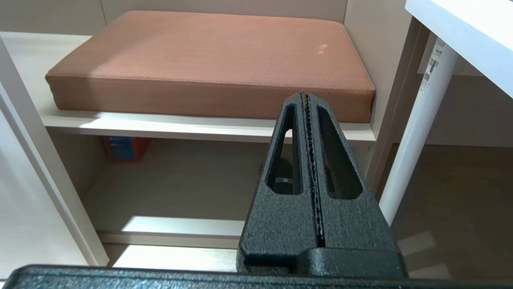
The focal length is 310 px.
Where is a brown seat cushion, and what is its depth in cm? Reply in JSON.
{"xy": [217, 56], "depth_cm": 67.9}
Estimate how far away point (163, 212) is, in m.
0.847
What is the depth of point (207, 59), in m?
0.668
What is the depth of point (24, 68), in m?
0.766
